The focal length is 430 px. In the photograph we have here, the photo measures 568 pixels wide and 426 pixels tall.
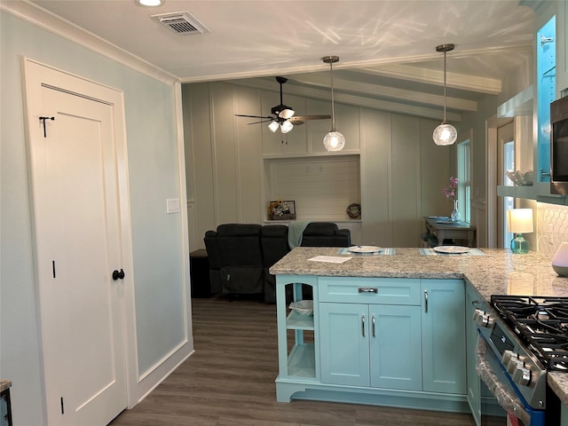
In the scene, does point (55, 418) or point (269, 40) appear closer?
point (55, 418)

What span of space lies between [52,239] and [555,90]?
2.66m

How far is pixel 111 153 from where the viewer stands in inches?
107

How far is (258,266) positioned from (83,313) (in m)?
2.79

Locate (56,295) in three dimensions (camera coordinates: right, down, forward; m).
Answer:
(-1.20, 0.43, 2.26)

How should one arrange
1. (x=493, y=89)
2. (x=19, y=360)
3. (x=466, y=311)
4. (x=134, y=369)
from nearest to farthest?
1. (x=19, y=360)
2. (x=466, y=311)
3. (x=134, y=369)
4. (x=493, y=89)

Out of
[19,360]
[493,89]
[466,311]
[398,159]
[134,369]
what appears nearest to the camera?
[19,360]

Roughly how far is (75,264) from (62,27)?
1.29 metres

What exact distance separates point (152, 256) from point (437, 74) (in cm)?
314

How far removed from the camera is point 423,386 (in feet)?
8.63

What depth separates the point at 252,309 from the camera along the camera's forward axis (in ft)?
16.4

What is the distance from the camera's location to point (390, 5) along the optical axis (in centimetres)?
222

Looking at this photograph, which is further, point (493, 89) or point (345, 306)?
point (493, 89)

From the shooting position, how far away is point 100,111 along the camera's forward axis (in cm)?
263

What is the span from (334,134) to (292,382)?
1.79 metres

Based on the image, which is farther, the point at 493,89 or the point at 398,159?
the point at 398,159

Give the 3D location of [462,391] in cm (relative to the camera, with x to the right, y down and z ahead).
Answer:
(108, 108, 258)

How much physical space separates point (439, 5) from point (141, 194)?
222cm

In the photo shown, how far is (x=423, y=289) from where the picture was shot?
256 cm

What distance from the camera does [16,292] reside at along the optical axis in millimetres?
2016

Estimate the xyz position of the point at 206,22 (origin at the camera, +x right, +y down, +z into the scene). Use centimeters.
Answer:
(-43, -105, 236)

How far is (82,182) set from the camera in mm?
2471

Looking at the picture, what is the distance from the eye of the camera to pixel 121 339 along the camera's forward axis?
111 inches
